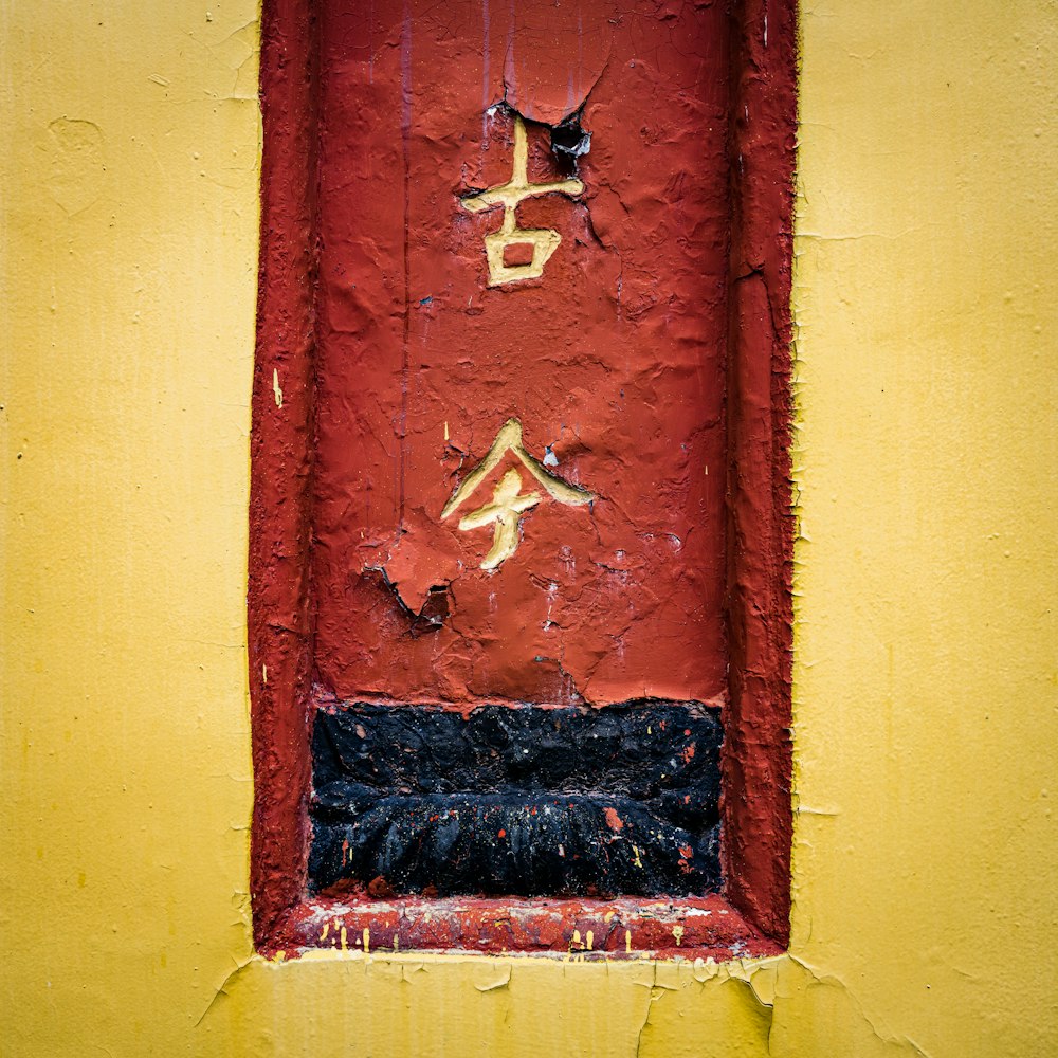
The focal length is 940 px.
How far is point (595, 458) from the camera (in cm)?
56.8
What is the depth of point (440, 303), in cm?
57.0
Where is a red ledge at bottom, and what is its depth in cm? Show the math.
Location: (524, 926)
Edges: (278, 926), (778, 947)
Apparent span = √((778 − 278)² + (947 − 926)²) = 500 px
Physical span ≈ 28.5 cm
Depth = focal length × physical span / apparent span = 940 × 28.5 / 500 = 53.6 cm
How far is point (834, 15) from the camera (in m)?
0.529
